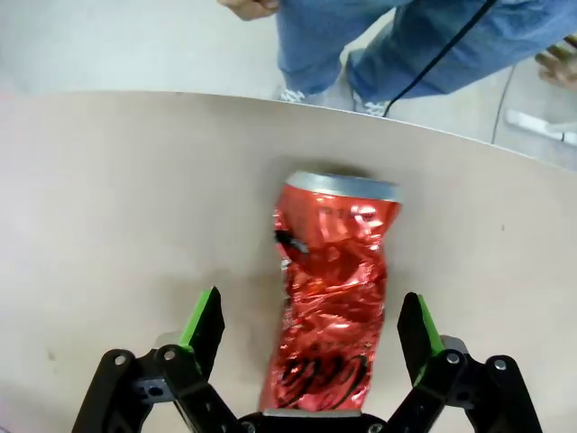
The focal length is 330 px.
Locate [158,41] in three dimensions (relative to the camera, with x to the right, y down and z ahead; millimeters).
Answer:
(-376, -557, 844)

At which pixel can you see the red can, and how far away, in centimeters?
(334, 297), 12.7 centimeters

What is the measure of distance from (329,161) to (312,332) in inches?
2.91

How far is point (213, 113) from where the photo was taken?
0.433 feet

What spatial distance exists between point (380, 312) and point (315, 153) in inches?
2.91

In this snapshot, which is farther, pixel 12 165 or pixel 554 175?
pixel 554 175

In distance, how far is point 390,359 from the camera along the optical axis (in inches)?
6.31

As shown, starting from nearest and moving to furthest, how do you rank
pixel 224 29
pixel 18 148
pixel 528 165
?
pixel 18 148 → pixel 528 165 → pixel 224 29

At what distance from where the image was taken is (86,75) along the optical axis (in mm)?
822

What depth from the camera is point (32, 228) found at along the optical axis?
0.122 m

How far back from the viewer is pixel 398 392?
16.4 cm

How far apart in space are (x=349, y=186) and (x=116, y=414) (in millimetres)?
108

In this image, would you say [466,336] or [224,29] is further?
[224,29]

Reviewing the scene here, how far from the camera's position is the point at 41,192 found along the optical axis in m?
0.121

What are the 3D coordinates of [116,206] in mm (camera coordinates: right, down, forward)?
(-71, -7, 128)

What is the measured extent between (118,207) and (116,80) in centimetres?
93.3

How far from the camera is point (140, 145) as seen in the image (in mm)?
127

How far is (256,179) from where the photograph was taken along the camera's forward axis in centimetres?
13.8
